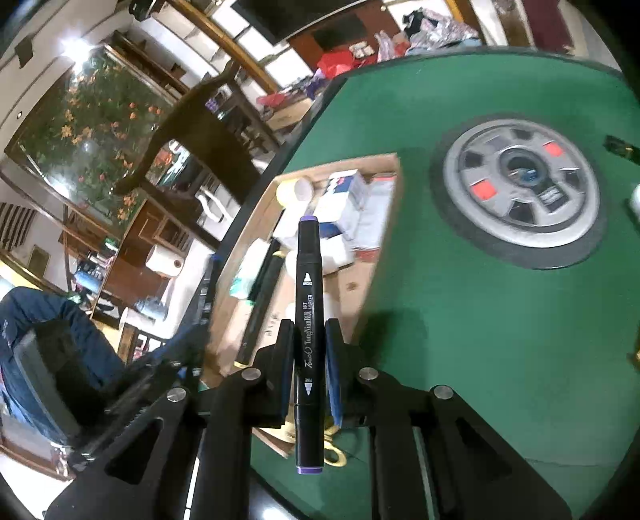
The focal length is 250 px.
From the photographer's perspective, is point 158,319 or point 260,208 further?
point 158,319

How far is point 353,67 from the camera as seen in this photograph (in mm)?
1537

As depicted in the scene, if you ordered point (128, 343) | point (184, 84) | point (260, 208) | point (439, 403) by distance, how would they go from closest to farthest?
point (439, 403), point (260, 208), point (128, 343), point (184, 84)

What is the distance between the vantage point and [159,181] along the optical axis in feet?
7.563

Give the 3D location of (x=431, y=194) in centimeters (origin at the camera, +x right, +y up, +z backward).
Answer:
(12.9, 7.3, -22.9)

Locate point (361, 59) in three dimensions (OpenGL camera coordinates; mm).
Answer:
(457, 1746, -1537)

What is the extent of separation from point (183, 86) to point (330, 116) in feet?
10.127

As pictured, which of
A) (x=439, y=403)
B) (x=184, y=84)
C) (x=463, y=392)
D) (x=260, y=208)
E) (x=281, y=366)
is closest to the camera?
(x=439, y=403)

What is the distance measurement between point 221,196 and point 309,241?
246.9cm

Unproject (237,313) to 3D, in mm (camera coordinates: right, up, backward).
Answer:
(-92, -65, -314)

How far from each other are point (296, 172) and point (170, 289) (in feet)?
8.359

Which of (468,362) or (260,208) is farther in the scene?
(260,208)

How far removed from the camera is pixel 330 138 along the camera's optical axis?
0.401 m

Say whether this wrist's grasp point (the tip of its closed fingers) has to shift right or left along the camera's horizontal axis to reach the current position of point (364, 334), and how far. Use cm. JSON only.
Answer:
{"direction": "right", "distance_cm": 4.8}

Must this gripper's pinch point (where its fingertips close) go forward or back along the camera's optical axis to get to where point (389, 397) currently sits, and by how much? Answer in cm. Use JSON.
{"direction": "back", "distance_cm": 6.1}

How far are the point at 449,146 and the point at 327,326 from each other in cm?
26.6

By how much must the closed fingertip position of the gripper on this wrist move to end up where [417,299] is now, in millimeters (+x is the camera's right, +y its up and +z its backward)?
(91, 7, -64)

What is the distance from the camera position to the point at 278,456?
190mm

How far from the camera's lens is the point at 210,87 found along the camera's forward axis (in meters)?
0.423

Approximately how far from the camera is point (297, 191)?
316 mm

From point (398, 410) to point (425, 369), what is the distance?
0.123m

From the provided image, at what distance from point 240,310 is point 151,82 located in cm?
331.9

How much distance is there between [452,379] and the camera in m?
0.145

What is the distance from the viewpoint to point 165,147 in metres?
2.337

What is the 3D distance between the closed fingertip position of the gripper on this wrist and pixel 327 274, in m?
0.132

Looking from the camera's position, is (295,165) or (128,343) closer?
(295,165)

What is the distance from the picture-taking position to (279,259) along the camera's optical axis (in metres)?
0.299
